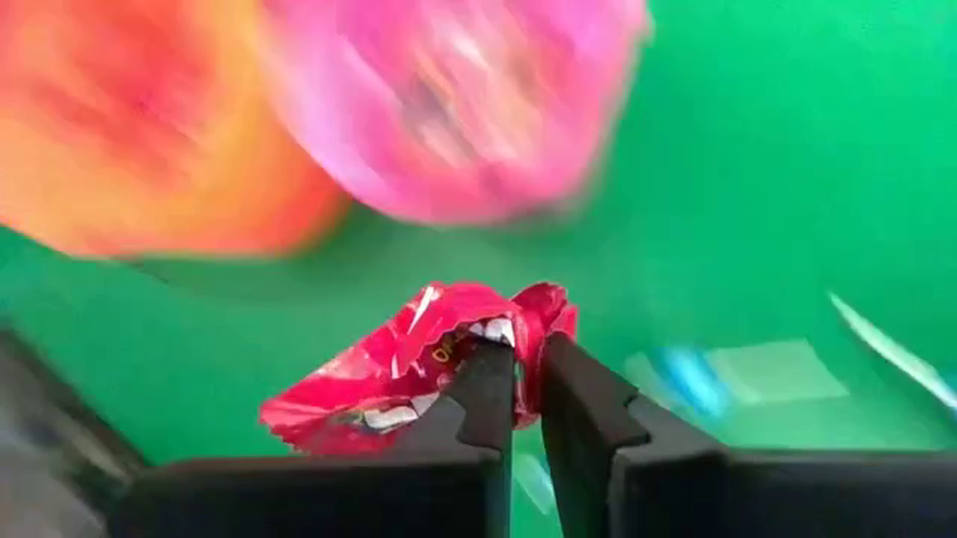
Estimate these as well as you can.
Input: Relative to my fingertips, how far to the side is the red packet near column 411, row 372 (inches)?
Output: Left 1.0 in
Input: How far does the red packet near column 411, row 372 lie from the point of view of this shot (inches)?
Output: 4.1 in
